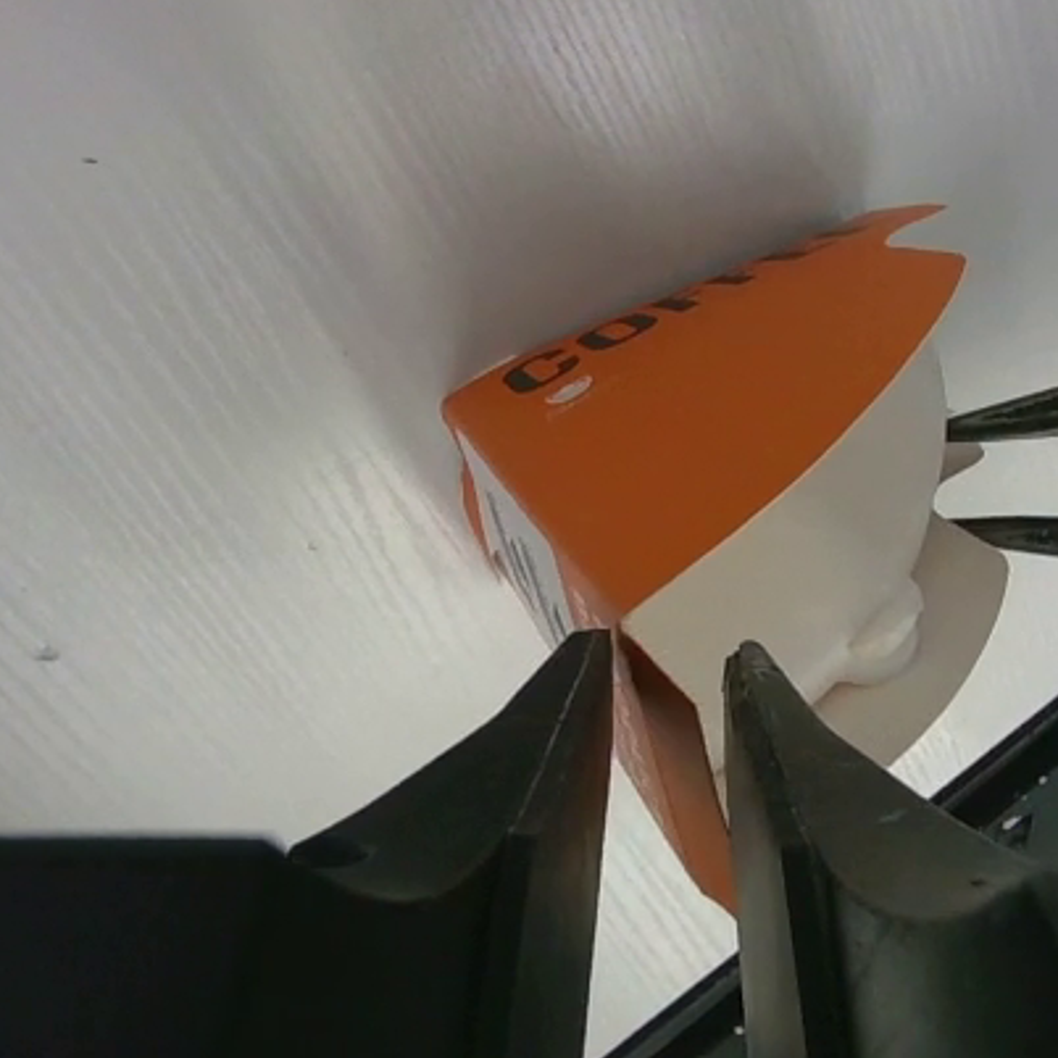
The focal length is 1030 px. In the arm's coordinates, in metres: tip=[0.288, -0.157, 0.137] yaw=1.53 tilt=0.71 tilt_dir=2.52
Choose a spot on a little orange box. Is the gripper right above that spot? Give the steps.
Little orange box: at (698, 401)
Spot straight below the gripper: (483, 504)
Offset right in the image: about 0.027 m
Offset up in the image: about 0.030 m
Image right, in the arm's axes = (cos(yaw), sin(yaw)) = (cos(1.53), sin(1.53)) = (0.041, 0.999)
Image up, in the arm's axes = (-sin(yaw), cos(yaw)) = (-0.999, 0.041)
Move = offset right * image right + offset up * image up = 0.027 * (0.041, 0.999) + 0.030 * (-0.999, 0.041) = (-0.029, 0.028) m
New position = tip + move = (0.288, -0.157) + (-0.029, 0.028) = (0.259, -0.129) m
Distance to move = sqrt((-0.029)^2 + 0.028^2) = 0.040 m
Lined up (within 0.02 m)? 0.040 >= 0.02, so no
